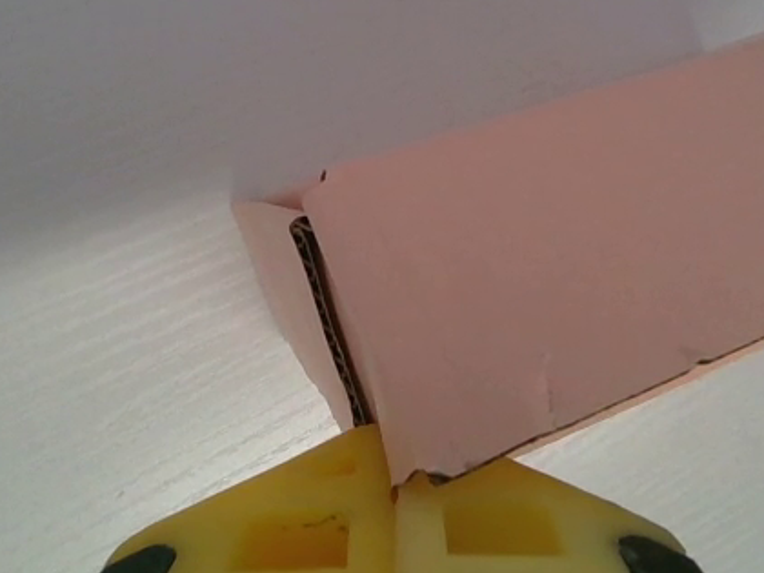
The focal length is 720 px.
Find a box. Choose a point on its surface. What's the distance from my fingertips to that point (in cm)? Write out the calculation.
Where the fingertips would meet: pixel (385, 466), depth ≈ 9.3 cm
Box: pixel (479, 288), depth ≈ 8.5 cm
Ahead = object depth - fingertip depth = 8.5 - 9.3 = -0.8 cm
Right of the fingertips ≈ 1.1 cm
Down from the fingertips ≈ -2.4 cm
Distance = sqrt(ahead^2 + right^2 + down^2) = sqrt((-0.8)^2 + 1.1^2 + (-2.4)^2) = 2.8 cm
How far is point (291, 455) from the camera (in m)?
0.190
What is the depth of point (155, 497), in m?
0.181
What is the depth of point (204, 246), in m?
0.181
